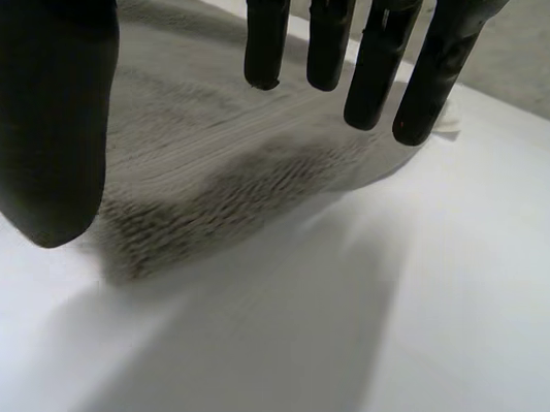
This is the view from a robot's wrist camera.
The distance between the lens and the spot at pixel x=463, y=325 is 23.6 cm.
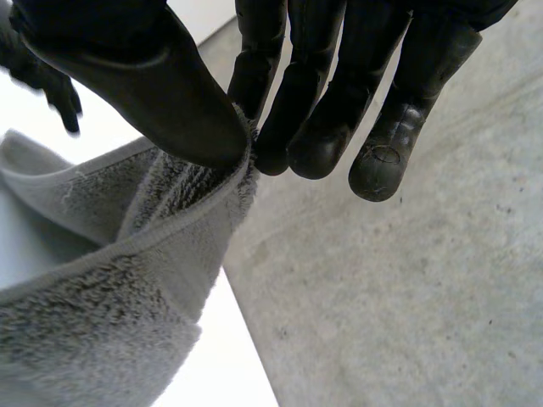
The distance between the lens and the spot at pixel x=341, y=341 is 67.5 cm.
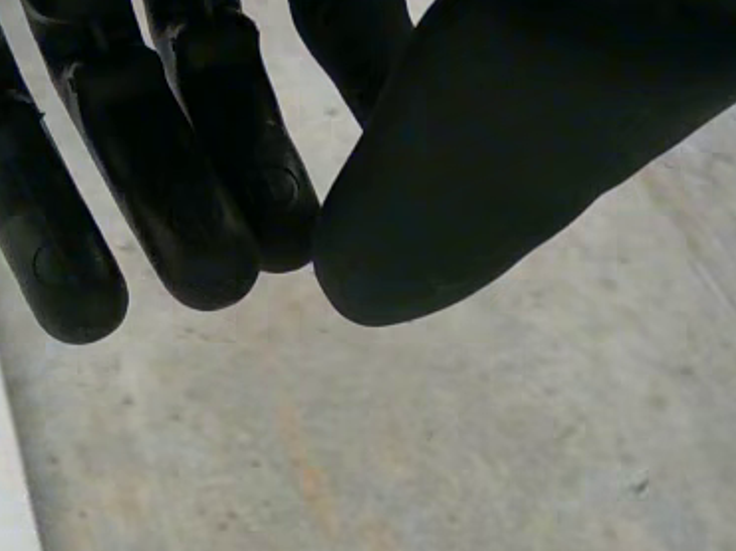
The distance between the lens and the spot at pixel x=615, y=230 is 63.1 cm.
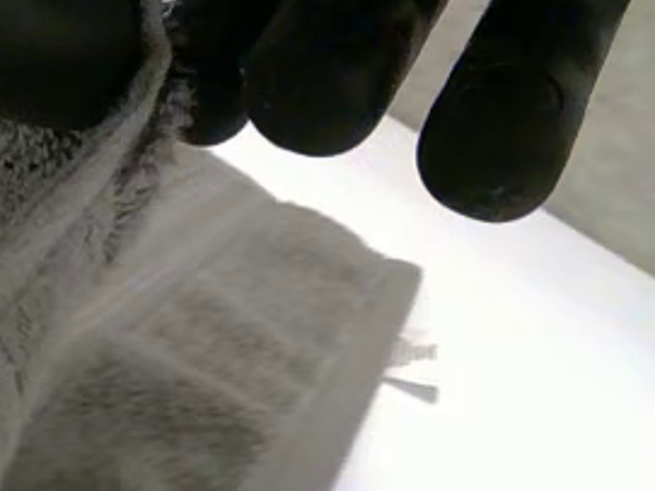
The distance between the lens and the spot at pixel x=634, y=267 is 68.5 cm.
